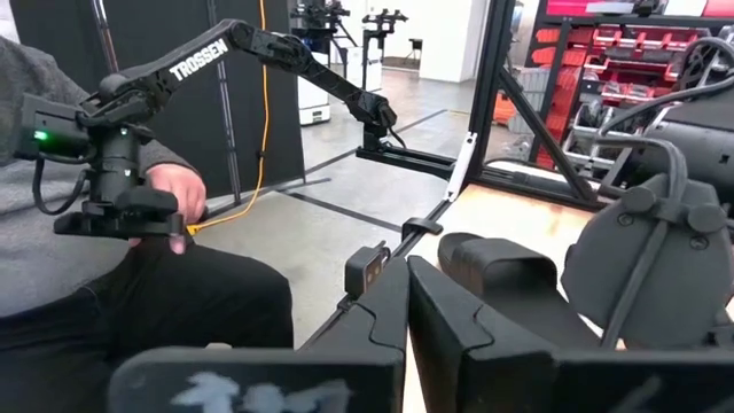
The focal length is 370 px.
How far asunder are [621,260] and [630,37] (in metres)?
2.294

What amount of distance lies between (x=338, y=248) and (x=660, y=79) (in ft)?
6.186

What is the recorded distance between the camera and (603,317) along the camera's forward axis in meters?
0.186

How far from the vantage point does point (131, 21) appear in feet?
5.740

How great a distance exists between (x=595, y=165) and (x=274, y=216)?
1968 millimetres

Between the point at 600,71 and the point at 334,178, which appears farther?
the point at 334,178

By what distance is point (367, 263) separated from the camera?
0.447 m

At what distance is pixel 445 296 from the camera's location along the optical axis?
7.9 cm

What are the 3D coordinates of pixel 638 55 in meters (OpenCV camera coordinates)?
(1.362, -0.792, 1.899)

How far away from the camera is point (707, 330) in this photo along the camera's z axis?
6.54 inches

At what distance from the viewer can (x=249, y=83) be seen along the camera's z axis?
2.311m

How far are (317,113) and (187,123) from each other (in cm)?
239.6

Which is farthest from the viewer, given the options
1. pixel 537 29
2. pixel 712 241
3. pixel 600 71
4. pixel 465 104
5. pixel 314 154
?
pixel 465 104

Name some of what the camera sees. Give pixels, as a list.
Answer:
- seated person (115, 252)

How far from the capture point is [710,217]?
0.167 m

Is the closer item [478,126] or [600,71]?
[478,126]

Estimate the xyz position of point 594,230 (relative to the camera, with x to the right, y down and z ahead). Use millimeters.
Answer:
(115, 9, 192)

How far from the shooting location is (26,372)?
0.445 meters
